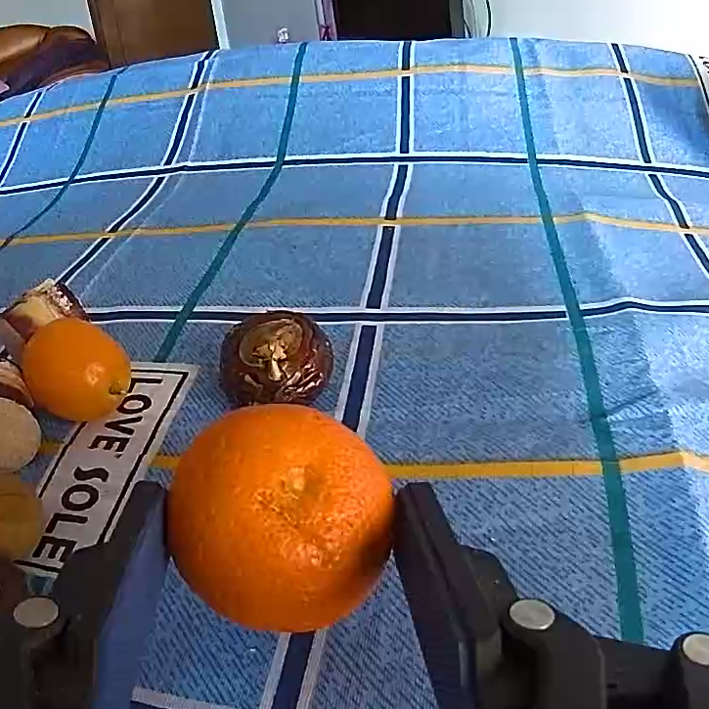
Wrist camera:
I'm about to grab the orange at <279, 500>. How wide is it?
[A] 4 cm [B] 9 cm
[A]
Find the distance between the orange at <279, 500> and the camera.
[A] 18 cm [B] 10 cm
[B]
